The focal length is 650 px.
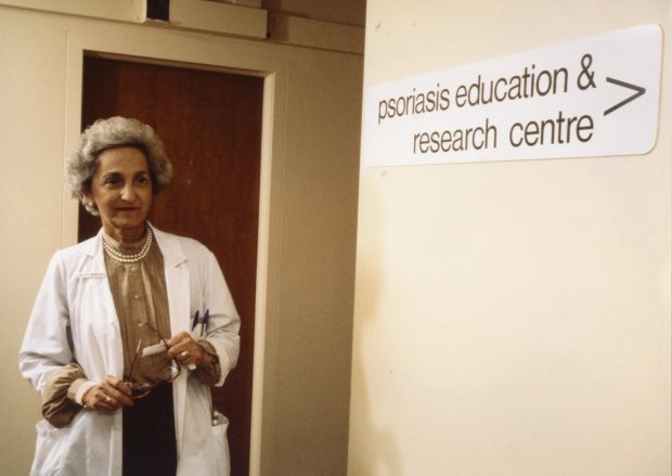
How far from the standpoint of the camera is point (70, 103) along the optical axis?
2.95 metres

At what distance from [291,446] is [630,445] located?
8.74 feet

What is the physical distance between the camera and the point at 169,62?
10.6 ft

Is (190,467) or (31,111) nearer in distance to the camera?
(190,467)

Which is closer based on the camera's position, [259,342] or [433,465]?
[433,465]

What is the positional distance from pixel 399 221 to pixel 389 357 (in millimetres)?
402

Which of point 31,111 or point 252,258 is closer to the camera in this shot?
point 31,111

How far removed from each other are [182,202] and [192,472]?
1.66 metres

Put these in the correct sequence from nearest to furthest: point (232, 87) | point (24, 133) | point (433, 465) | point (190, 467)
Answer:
1. point (433, 465)
2. point (190, 467)
3. point (24, 133)
4. point (232, 87)

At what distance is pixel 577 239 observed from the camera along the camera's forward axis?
133 centimetres

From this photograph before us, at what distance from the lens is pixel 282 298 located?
3.55 meters

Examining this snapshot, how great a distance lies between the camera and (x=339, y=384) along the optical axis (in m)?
3.76

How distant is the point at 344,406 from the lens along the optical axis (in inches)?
149

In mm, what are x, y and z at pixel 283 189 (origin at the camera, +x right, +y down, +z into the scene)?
(-284, -264, 3504)

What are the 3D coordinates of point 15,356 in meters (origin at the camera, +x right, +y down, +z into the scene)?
(-1.43, 0.53, 2.90)

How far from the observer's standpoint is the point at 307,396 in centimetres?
366

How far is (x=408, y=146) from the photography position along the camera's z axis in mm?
1811

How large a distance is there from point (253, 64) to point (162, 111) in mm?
526

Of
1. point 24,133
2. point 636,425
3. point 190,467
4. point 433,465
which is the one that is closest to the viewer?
point 636,425

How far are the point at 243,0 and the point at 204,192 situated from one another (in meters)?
1.00

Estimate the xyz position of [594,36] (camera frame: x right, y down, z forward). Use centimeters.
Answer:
(52, -40, 129)

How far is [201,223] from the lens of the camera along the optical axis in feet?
11.2

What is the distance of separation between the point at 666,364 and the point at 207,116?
8.95ft
